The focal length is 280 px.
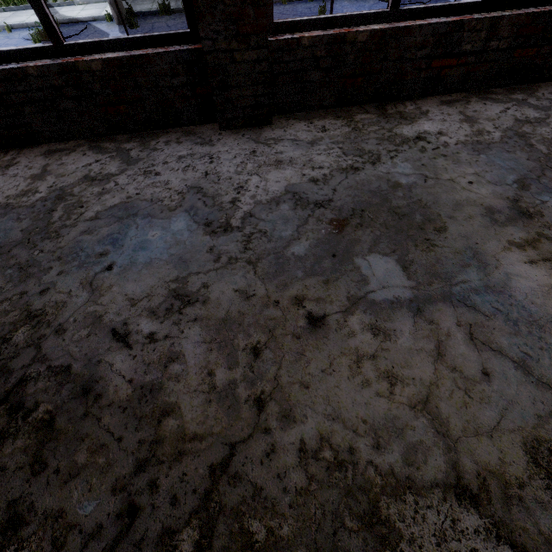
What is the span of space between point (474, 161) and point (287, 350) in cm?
252

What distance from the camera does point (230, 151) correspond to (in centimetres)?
284

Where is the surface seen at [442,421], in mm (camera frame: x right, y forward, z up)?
(825, 1372, -722)

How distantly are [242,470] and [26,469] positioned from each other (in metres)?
1.05

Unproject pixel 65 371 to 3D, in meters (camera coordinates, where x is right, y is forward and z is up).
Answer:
(-1.21, 1.60, -0.55)

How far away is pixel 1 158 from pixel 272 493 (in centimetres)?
406

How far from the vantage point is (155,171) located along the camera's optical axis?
2.70m

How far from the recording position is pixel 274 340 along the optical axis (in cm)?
165

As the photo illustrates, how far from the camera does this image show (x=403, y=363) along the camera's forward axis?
1.54 m

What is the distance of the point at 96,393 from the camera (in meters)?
1.52

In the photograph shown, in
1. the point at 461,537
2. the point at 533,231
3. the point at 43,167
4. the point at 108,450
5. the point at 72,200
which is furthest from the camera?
the point at 43,167

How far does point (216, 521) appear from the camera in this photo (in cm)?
119

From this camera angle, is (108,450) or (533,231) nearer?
(108,450)

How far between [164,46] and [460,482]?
12.9ft

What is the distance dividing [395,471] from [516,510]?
0.49 metres

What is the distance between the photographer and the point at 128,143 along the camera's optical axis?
3014 mm

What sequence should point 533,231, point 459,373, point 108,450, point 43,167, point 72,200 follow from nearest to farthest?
point 108,450
point 459,373
point 533,231
point 72,200
point 43,167

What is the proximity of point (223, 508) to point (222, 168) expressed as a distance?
8.35 feet

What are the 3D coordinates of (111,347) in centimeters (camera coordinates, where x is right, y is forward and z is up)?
(-99, 167, -43)

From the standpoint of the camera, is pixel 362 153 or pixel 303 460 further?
pixel 362 153

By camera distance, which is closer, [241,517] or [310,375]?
[241,517]

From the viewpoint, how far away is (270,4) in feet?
8.35

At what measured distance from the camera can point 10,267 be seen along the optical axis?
2064 millimetres
